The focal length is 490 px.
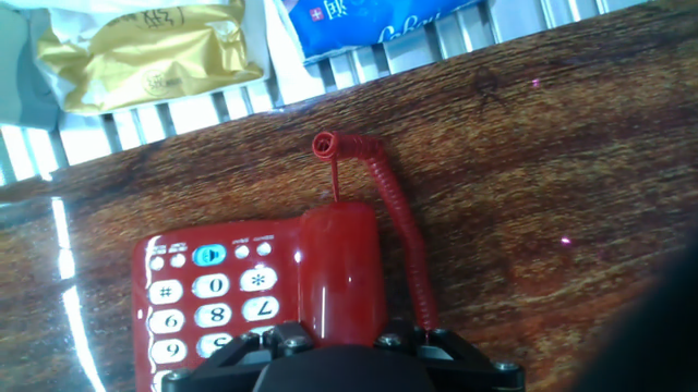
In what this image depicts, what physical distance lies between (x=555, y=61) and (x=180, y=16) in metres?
0.25

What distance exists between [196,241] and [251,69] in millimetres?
118

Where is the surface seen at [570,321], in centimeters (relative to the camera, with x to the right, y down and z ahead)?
(15.5, 9.3, 35.2)

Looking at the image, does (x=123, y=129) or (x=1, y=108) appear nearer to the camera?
(x=1, y=108)

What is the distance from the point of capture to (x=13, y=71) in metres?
0.30

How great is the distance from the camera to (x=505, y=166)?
350 mm

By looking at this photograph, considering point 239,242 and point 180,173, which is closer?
point 239,242

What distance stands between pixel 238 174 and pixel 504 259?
7.83 inches

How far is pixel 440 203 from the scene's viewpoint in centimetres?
35.1

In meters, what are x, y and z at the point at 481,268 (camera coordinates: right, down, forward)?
(0.092, 0.055, 0.352)

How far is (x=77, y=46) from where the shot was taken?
303mm

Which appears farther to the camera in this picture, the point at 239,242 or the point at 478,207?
the point at 478,207

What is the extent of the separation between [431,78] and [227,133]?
0.490ft

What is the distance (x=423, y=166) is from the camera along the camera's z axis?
35.0cm

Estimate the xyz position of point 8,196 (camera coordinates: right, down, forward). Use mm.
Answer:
(-245, 4, 351)

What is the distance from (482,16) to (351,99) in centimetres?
10.9

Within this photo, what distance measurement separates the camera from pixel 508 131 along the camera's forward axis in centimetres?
34.9

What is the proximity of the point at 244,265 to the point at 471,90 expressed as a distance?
0.20 m

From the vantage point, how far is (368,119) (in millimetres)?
349

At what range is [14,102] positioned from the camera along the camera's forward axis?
30.7 centimetres

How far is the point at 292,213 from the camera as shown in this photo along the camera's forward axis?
350 millimetres
